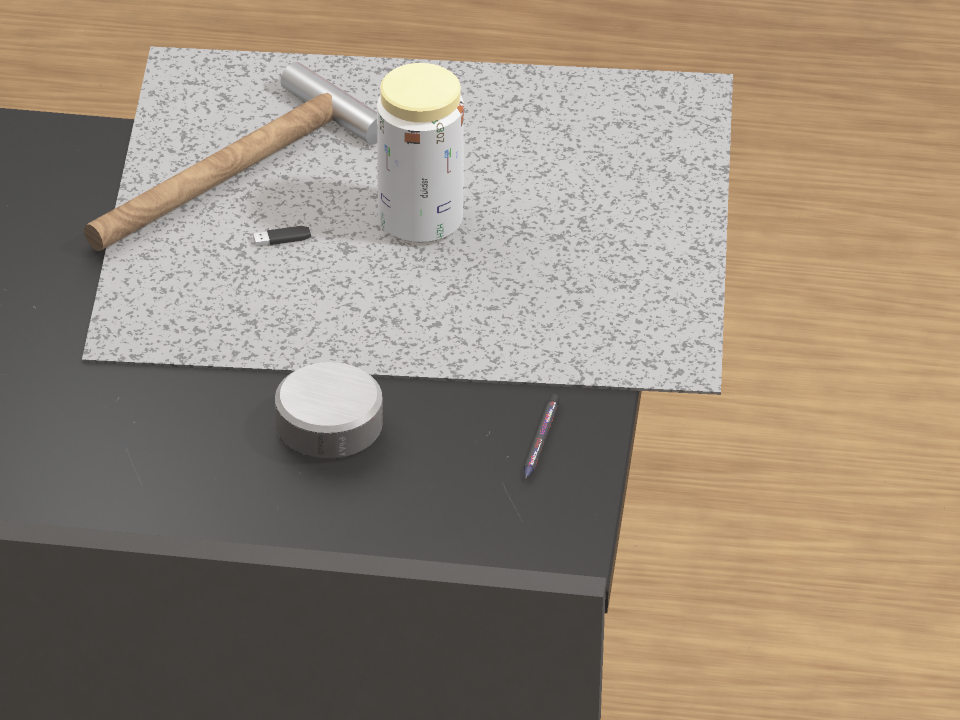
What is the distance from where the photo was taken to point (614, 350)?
338.0 centimetres

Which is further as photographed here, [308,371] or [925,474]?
[925,474]

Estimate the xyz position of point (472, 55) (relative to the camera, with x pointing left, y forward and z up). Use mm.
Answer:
(9, 4960, 363)

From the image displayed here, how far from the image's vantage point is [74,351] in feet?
11.08

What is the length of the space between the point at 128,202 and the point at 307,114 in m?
0.19

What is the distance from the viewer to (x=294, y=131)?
357.1cm

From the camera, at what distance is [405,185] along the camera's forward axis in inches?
135.43

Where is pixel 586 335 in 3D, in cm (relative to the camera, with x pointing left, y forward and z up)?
(-8.7, 339.4, 2.0)

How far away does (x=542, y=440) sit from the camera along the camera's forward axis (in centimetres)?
328.9

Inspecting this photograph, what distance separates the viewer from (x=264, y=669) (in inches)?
119.23

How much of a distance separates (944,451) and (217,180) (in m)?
1.18

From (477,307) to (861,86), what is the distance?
159.1 centimetres

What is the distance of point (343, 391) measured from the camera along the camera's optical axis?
3.29m

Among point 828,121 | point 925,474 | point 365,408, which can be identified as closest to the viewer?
point 365,408

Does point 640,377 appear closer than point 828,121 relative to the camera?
Yes

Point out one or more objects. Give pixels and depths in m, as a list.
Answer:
- jar (420, 153): 3.416 m
- can (328, 410): 3.272 m

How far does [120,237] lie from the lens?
3472 mm

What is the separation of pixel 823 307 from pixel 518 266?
47.10 inches
